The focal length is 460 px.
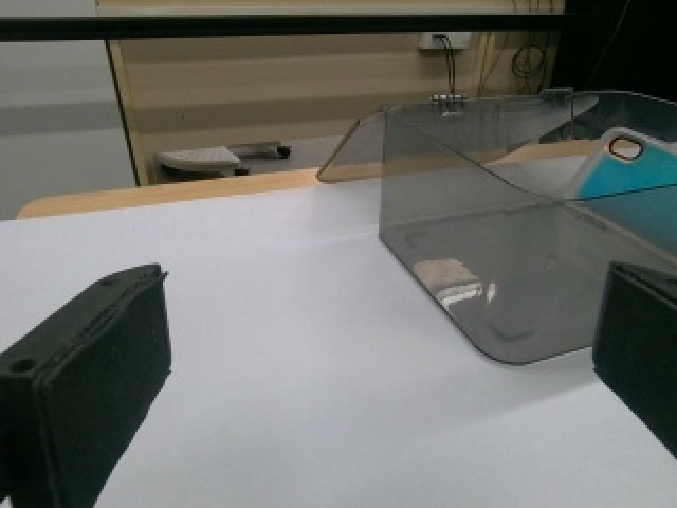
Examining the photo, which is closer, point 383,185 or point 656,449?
point 656,449

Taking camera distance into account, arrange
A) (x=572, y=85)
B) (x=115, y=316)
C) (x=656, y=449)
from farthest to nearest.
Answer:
(x=572, y=85) > (x=656, y=449) > (x=115, y=316)

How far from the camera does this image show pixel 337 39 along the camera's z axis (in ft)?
4.500

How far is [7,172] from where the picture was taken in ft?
3.991

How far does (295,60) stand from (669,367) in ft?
4.723

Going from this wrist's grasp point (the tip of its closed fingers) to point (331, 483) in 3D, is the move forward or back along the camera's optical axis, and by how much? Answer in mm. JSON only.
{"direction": "forward", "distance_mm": 73}

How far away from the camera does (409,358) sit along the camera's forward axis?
0.250 meters

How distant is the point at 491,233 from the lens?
0.225m

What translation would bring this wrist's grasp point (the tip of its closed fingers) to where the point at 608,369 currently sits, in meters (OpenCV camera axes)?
(0.043, 0.014, -0.027)

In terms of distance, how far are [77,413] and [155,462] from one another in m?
0.149

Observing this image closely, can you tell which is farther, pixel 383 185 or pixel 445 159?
pixel 383 185

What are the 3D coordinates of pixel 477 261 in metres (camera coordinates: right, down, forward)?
(0.072, 0.004, 0.241)

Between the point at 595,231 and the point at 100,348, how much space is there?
207 mm

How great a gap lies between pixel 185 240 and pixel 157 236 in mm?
24

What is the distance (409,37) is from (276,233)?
129.5 cm

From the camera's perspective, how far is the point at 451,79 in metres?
1.566

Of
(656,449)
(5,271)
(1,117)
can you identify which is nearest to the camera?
(656,449)

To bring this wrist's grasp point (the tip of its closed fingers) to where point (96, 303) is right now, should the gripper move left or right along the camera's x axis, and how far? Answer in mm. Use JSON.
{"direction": "left", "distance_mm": 49}

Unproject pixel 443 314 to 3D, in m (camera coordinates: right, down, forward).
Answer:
(0.064, 0.037, 0.282)

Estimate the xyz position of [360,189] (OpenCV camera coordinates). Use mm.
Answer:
(21, -62, 443)

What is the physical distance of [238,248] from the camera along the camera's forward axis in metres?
0.343

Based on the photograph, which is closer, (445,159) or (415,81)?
(445,159)

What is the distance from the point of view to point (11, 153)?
47.14 inches

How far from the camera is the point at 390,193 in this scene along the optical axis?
12.83 inches

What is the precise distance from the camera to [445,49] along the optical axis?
1504 millimetres

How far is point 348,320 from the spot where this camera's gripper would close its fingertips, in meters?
0.165

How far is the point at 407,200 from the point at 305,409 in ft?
0.495
